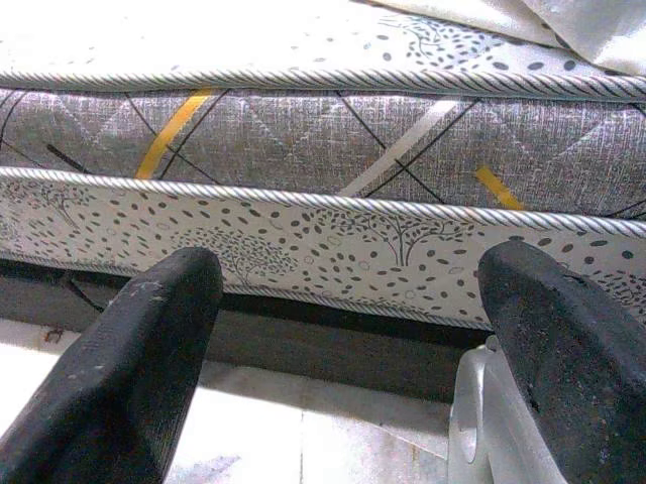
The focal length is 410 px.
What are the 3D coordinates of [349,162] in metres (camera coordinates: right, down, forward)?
(0.012, -0.046, 0.232)

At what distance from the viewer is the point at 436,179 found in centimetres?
22.5

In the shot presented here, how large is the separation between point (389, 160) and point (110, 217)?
9.38 inches

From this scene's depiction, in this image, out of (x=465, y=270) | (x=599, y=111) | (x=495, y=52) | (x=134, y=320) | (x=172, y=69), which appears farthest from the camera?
(x=465, y=270)

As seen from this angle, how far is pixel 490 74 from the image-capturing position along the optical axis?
199 mm

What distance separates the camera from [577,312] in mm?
65

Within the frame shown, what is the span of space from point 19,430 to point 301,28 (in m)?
0.258

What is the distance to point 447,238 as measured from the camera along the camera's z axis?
0.252 m

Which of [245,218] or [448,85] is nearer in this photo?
[448,85]

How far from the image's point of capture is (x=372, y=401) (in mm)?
519

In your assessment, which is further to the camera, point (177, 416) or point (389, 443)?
point (389, 443)

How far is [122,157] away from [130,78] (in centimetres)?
5.4

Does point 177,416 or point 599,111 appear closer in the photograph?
point 177,416

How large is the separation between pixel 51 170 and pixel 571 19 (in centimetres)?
33.9

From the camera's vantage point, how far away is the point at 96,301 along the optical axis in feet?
1.601

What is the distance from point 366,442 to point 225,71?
0.441m

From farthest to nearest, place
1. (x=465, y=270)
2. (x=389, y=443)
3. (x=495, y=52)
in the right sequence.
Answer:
1. (x=389, y=443)
2. (x=465, y=270)
3. (x=495, y=52)

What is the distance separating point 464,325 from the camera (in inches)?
13.24

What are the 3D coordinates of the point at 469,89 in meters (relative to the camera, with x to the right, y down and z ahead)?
(0.070, -0.077, 0.202)

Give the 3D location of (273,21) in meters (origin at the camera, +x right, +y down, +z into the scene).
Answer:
(-0.036, -0.145, 0.264)

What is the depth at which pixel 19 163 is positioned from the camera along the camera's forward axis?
0.303 metres

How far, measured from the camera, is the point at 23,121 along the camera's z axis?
0.276 m

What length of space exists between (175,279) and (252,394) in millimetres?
512
